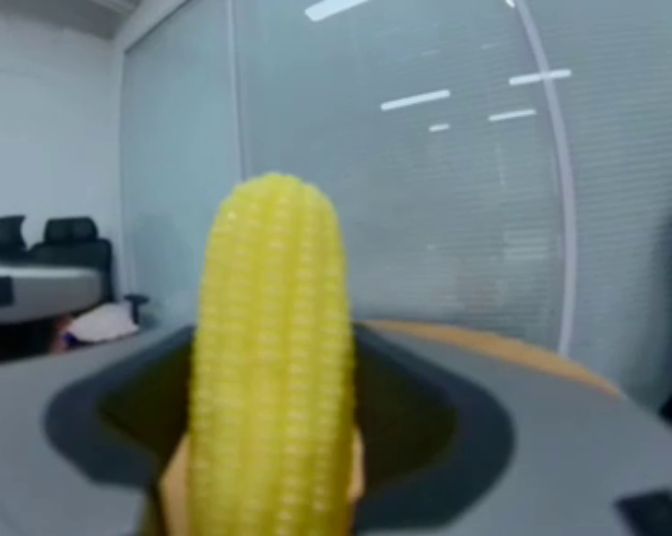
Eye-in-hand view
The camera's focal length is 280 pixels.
Distance to the surface at (456, 169) exceeds distance to the corn at (269, 414) by how much? Answer: 68.1 centimeters.
Distance to the surface at (184, 296) exceeds distance to the surface at (480, 78) by how much? Answer: 68.4 centimeters.
Distance to the surface at (58, 134) exceeds distance to the surface at (348, 60) by how much? Answer: 31.0 centimeters.
Estimate how far from the lens the surface at (82, 202) is. Answer: 131.4 centimeters.
Say whether the surface at (208, 198) is located less than 50 centimeters from the camera that shot this. Answer: No.
